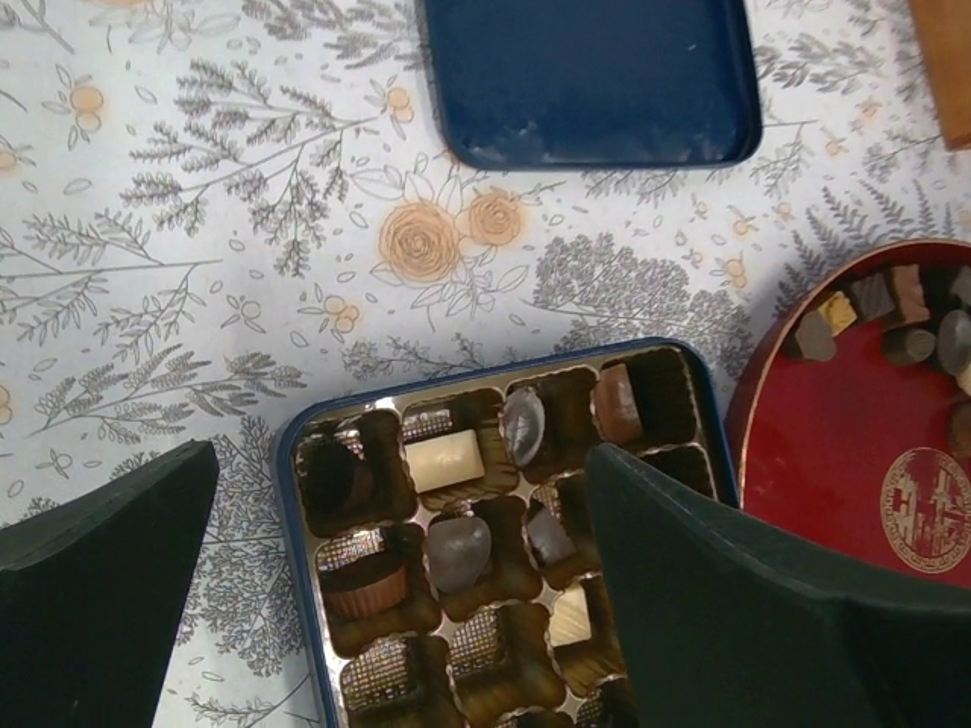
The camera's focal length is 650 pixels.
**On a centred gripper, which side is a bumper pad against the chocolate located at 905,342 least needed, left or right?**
left

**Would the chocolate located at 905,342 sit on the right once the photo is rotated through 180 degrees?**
no

